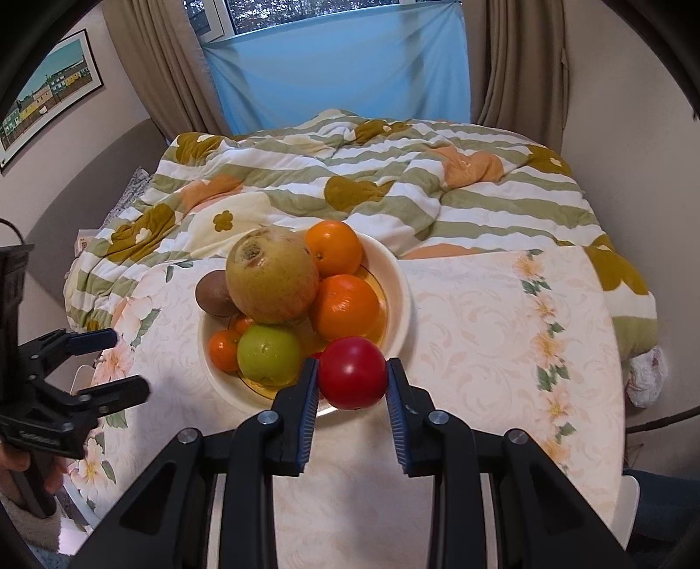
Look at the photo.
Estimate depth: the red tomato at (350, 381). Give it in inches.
Roughly 4.1 inches.
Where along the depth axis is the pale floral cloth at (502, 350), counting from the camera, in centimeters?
Its depth is about 20.8 centimeters.
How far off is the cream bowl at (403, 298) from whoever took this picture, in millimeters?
Around 217 millimeters.
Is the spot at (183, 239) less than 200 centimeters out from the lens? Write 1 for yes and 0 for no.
1
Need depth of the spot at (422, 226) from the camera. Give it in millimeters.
Around 539 millimeters.
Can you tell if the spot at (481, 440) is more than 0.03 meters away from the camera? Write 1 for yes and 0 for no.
1
